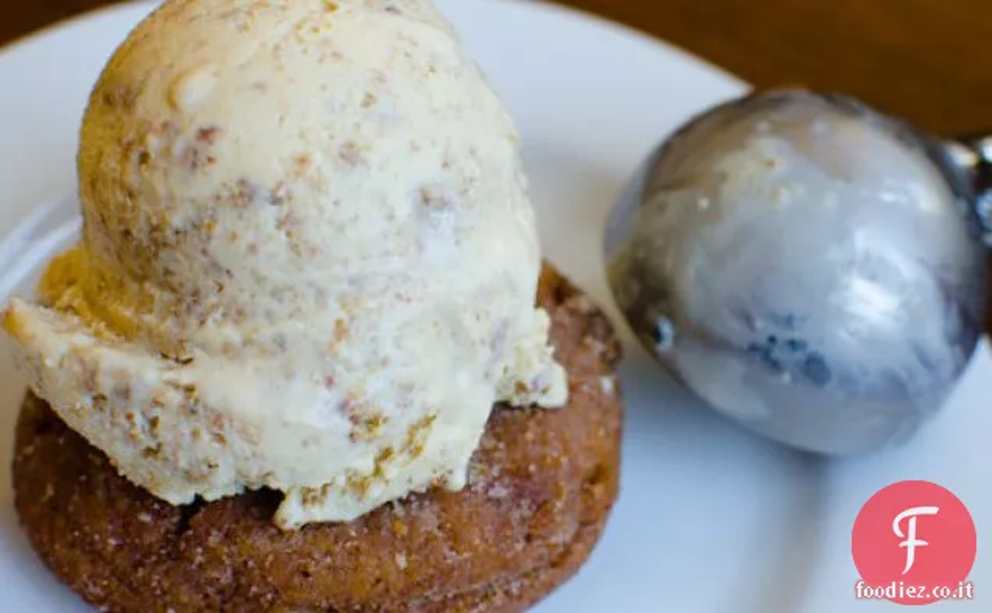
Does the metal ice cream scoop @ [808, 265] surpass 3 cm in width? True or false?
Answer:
true
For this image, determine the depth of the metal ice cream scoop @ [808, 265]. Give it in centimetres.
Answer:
24.4
